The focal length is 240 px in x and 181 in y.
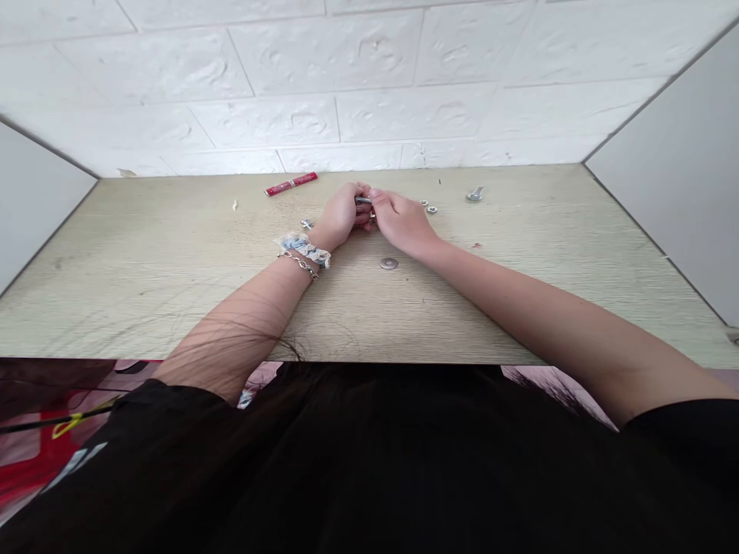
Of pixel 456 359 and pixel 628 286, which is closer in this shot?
pixel 456 359

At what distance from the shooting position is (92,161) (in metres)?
0.399

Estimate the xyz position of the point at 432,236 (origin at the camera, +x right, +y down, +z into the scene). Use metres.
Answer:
(0.069, -0.059, 0.282)

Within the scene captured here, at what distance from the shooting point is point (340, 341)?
10.24 inches

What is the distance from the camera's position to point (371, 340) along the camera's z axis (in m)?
0.261

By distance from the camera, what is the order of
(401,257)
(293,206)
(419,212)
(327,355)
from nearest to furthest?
(327,355) → (419,212) → (401,257) → (293,206)

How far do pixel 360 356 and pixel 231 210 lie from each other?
13.70 inches

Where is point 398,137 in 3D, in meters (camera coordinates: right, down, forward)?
(0.042, -0.275, 0.375)

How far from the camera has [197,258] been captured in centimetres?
32.2

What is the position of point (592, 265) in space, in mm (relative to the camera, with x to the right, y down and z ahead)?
(269, -18, 323)

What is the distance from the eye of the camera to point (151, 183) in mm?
411

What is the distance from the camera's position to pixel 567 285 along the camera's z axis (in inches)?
12.18

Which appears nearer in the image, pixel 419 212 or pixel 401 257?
pixel 419 212

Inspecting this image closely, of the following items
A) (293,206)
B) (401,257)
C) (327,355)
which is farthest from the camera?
(293,206)

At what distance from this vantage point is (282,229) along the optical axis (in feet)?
1.149

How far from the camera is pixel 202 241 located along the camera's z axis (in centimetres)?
33.8

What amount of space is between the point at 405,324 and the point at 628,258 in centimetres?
30.1

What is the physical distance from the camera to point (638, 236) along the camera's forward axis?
0.352m

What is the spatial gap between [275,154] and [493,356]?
1.592ft

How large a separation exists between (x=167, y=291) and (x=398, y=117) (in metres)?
0.437

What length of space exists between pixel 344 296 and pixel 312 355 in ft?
0.304

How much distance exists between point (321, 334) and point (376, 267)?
5.02 inches
